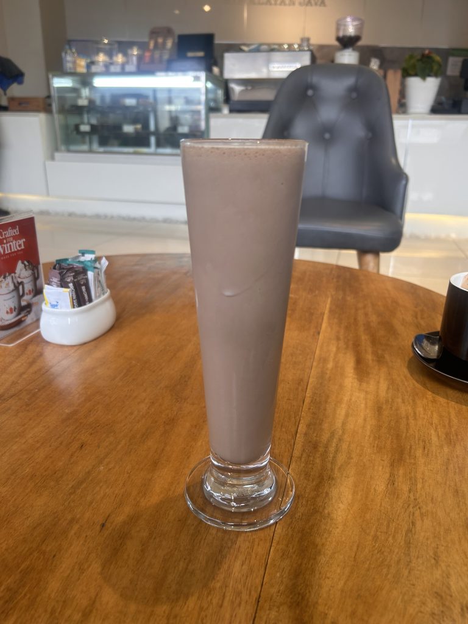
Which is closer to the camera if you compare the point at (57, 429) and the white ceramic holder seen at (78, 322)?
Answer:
The point at (57, 429) is closest.
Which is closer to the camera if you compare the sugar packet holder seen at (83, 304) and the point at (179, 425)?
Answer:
The point at (179, 425) is closest.
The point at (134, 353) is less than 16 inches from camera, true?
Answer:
no
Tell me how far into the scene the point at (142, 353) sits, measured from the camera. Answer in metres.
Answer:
0.760 metres, roughly.
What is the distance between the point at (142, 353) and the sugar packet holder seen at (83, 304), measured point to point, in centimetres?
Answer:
approx 9.2 centimetres
